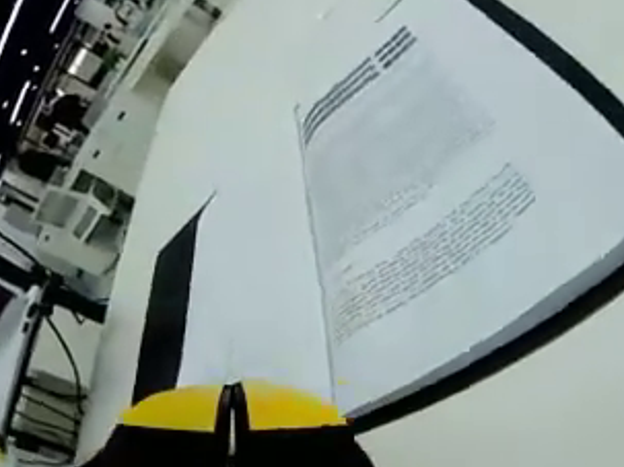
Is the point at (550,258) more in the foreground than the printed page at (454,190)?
yes

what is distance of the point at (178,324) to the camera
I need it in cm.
42.3 cm

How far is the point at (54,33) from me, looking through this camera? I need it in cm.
479.7 cm

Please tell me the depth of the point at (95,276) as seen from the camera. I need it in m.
3.530 m

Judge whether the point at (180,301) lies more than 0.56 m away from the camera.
no

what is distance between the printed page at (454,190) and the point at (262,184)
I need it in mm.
223 mm

